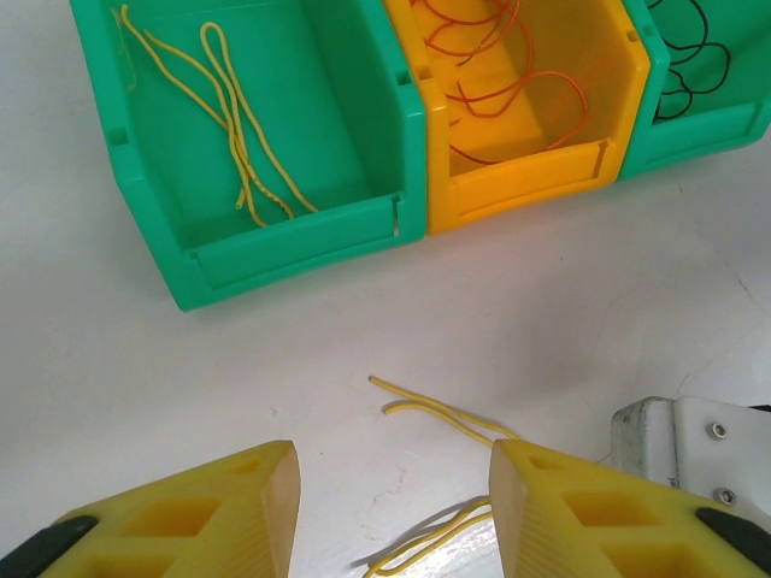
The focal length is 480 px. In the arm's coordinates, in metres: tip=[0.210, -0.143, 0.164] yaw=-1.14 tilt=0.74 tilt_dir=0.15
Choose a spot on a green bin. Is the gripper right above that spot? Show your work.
Green bin: at (386, 145)
Where the gripper would land: (321, 433)
Gap right in the image ≈ 0.021 m
Gap up in the image ≈ 0.130 m
Image right, in the arm's axes = (cos(yaw), sin(yaw)) = (cos(-1.14), sin(-1.14)) = (0.418, -0.909)
Image up, in the arm's axes = (-sin(yaw), cos(yaw)) = (0.909, 0.418)
Move = gap right × image right + gap up × image up = 0.021 × (0.418, -0.909) + 0.130 × (0.909, 0.418) = (0.127, 0.035) m
Target = tip + move = (0.210, -0.143) + (0.127, 0.035) = (0.337, -0.108) m
Distance to move = √(0.127² + 0.035²) = 0.132 m
Lined up (within 0.02 m)? 0.132 ≥ 0.02, so no
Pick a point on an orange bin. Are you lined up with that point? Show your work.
Orange bin: at (608, 133)
Where the gripper would land: (321, 433)
Gap right in the image ≈ 0.144 m
Gap up in the image ≈ 0.152 m
Image right, in the arm's axes = (cos(yaw), sin(yaw)) = (cos(-1.14), sin(-1.14)) = (0.418, -0.909)
Image up, in the arm's axes = (-sin(yaw), cos(yaw)) = (0.909, 0.418)
Move = gap right × image right + gap up × image up = 0.144 × (0.418, -0.909) + 0.152 × (0.909, 0.418) = (0.198, -0.067) m
Target = tip + move = (0.210, -0.143) + (0.198, -0.067) = (0.408, -0.210) m
Distance to move = √(0.198² + (-0.067)²) = 0.209 m
Lined up (within 0.02 m)? 0.209 ≥ 0.02, so no
